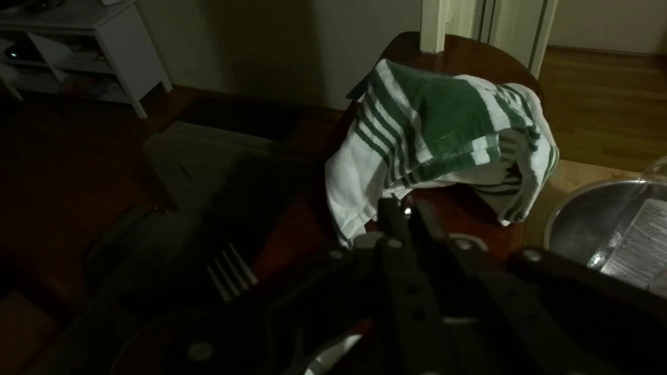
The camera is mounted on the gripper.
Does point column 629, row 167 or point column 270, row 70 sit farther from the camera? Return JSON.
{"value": "point column 270, row 70"}
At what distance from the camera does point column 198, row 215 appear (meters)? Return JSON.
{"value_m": 1.37}
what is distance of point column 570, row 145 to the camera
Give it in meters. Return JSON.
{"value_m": 2.01}
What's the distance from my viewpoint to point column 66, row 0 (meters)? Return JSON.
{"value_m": 2.52}
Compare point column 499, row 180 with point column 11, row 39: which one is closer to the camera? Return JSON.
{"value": "point column 499, row 180"}
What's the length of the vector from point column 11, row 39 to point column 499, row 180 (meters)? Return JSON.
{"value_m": 3.29}
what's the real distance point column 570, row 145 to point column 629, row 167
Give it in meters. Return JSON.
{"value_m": 0.25}
